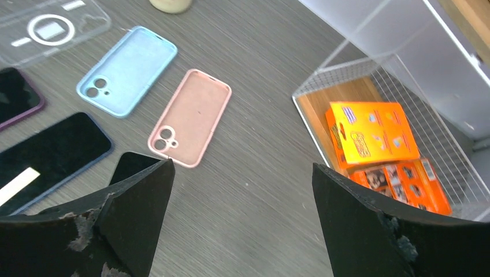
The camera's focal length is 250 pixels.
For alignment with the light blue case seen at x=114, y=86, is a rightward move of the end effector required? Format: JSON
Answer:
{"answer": false}
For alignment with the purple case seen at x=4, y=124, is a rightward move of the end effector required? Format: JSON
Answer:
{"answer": false}
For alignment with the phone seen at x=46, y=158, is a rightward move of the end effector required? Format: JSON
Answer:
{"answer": false}
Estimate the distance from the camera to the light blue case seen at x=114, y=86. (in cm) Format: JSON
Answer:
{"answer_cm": 35.7}
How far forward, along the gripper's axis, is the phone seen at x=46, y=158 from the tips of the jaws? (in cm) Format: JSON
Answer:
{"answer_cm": 8.8}
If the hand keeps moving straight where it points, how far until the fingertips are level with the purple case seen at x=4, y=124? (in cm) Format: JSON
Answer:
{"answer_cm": 12.0}
